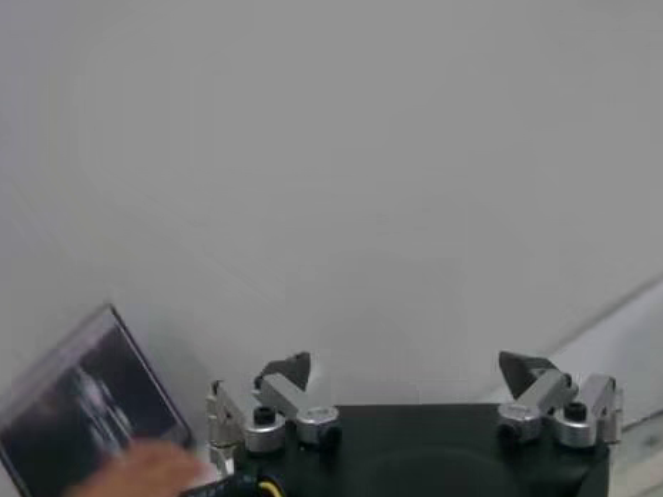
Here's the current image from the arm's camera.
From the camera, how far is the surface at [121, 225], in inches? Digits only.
31.7
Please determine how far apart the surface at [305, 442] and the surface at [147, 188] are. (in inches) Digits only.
27.5
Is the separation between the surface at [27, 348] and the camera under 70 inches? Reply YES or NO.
YES
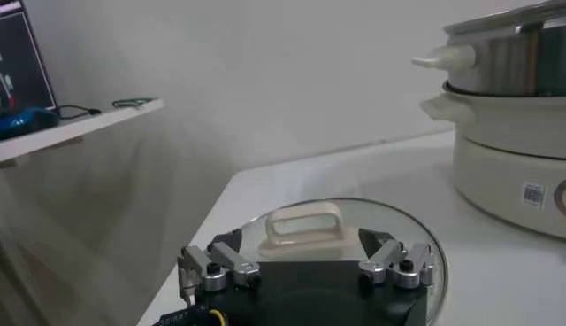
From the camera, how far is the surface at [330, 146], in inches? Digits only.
27.2
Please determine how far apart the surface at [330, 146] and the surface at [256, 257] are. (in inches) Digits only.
15.2
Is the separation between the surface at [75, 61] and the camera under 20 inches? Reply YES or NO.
NO
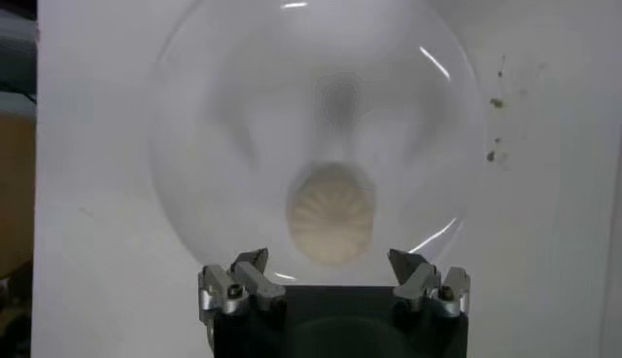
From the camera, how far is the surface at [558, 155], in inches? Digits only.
13.6
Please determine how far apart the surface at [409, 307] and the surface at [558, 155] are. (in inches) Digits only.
12.2
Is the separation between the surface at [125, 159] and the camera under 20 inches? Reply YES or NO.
YES
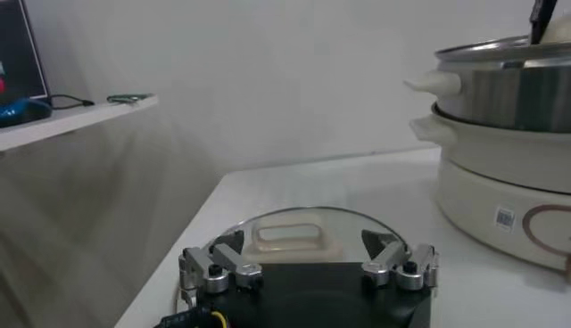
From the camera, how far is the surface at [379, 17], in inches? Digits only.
23.4
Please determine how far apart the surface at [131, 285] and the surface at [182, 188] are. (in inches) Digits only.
15.9
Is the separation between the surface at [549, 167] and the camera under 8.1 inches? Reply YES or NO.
NO
